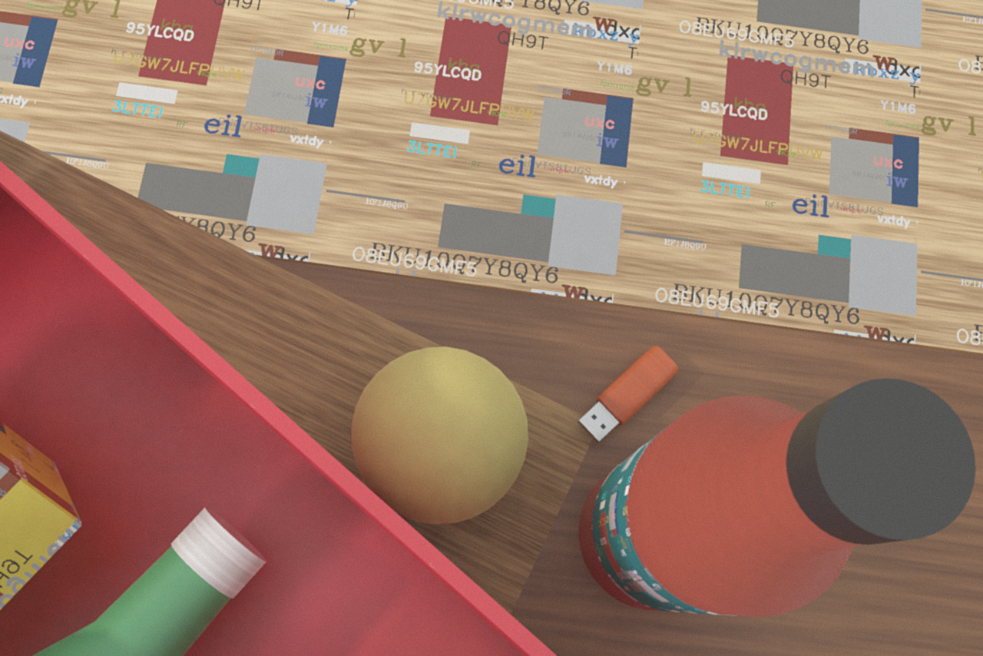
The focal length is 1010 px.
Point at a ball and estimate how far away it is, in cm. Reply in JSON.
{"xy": [439, 435], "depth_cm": 35.0}
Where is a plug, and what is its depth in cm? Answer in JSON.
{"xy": [629, 393], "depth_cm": 41.5}
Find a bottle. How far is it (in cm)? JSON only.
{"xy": [773, 498], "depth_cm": 21.4}
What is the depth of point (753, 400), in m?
0.28
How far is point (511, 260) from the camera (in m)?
1.09
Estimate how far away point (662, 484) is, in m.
0.27
